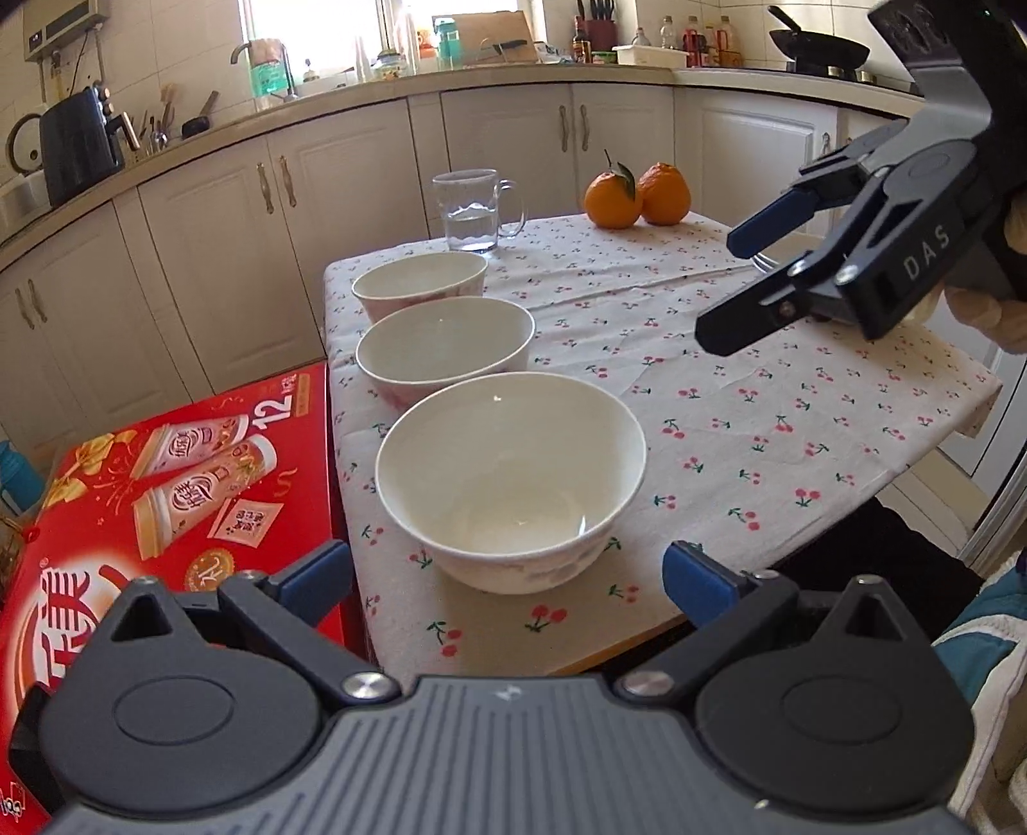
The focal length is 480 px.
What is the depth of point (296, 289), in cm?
118.8
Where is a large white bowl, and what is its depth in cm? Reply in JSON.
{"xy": [415, 279], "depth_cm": 40.5}
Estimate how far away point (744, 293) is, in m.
0.15
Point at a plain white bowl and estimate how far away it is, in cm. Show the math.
Position in the image: (429, 346)
Edges: (364, 373), (532, 316)
Size in the image = √((532 − 364)² + (373 − 316)²) = 177 px
True size ≈ 10.8 cm
Depth = focal length × true size ÷ size in the image = 480 × 10.8 ÷ 177 = 29.3 cm
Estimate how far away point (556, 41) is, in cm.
136.4
